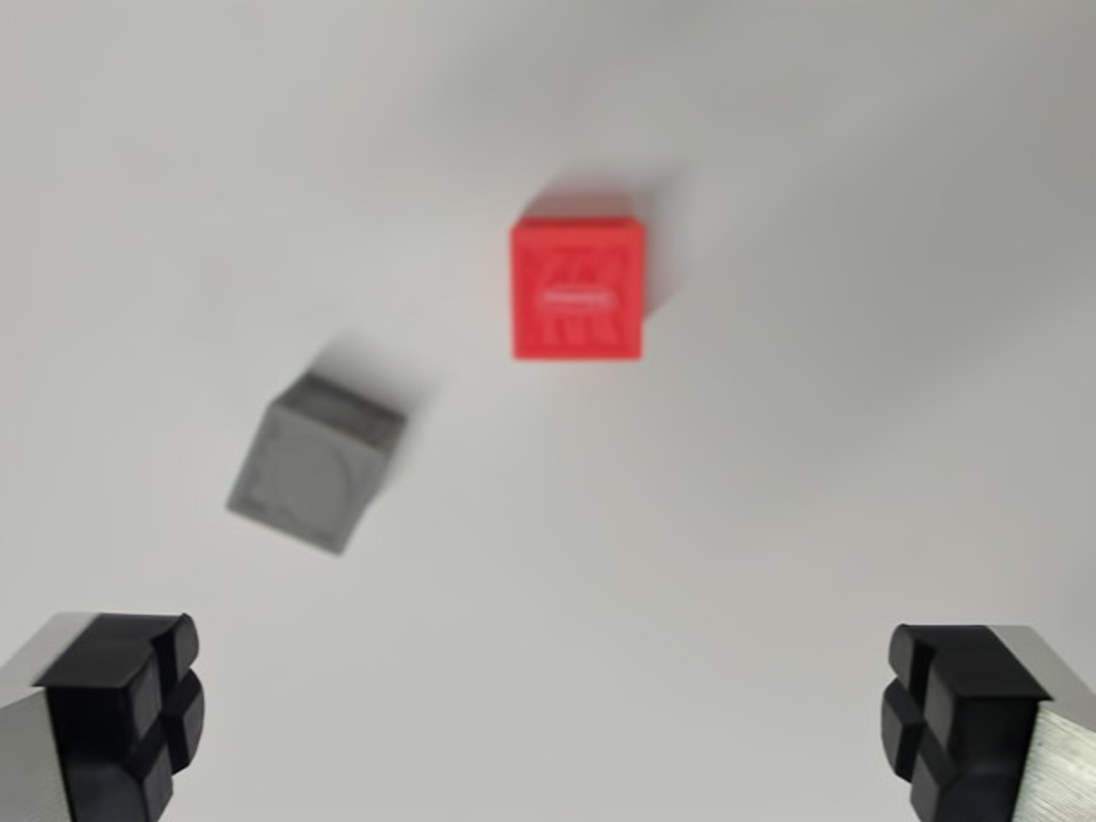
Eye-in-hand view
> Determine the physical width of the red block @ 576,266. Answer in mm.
53 mm.
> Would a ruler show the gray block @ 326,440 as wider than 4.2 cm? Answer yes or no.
Yes.
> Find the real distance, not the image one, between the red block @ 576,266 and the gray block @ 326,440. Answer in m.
0.130 m.
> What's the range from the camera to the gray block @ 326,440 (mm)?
371 mm.
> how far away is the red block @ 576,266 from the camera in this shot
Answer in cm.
34.8 cm.
